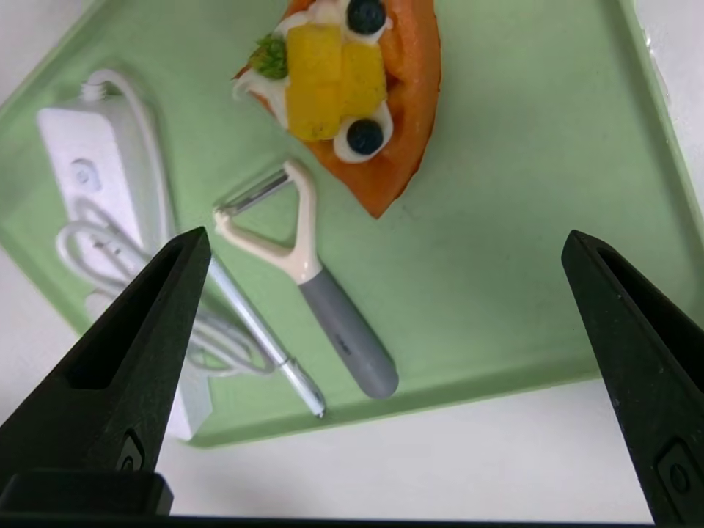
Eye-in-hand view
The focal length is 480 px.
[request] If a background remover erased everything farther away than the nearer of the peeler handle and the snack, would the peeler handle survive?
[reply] No
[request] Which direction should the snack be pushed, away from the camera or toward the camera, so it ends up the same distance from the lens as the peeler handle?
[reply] Away from the camera
